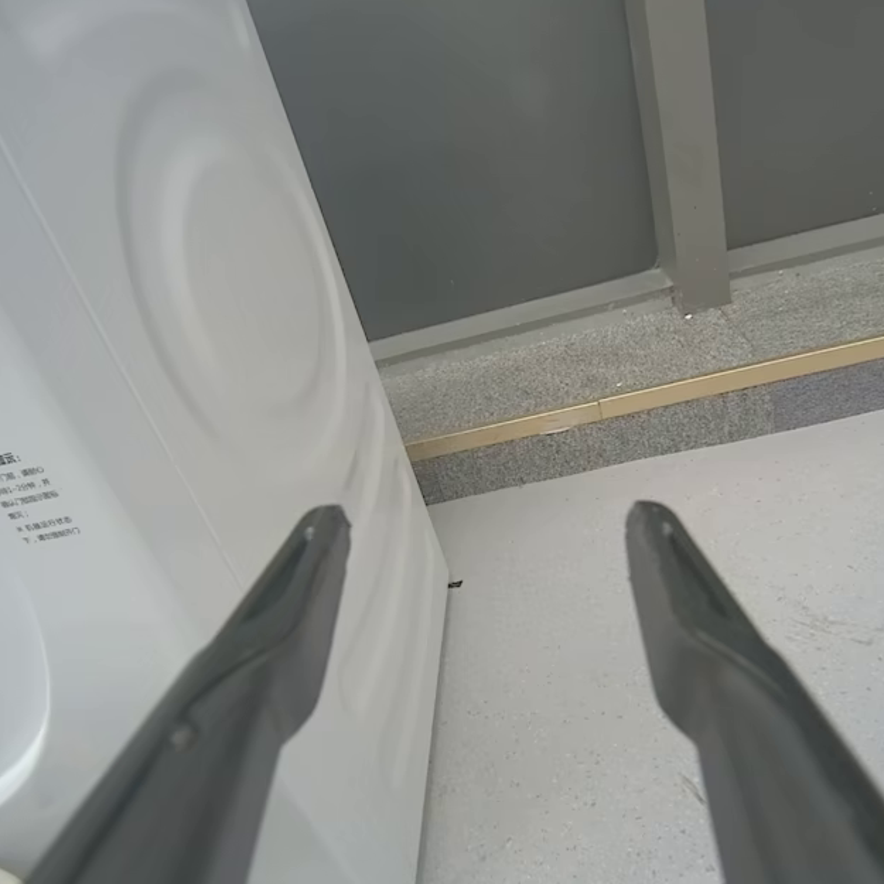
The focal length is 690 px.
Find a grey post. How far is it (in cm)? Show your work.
Position in the image: (671, 130)
Endpoints: (641, 116), (713, 107)
Size in the image = √((713 − 641)² + (116 − 107)²) = 73 px
Physical size ≈ 9.9 cm
Distance from the camera = focal length × physical size ÷ size in the image = 690 × 9.9 ÷ 73 = 93.6 cm
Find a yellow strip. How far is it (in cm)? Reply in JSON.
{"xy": [714, 385], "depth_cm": 98.8}
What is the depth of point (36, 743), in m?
0.404
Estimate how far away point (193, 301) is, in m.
0.414
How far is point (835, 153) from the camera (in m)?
1.099
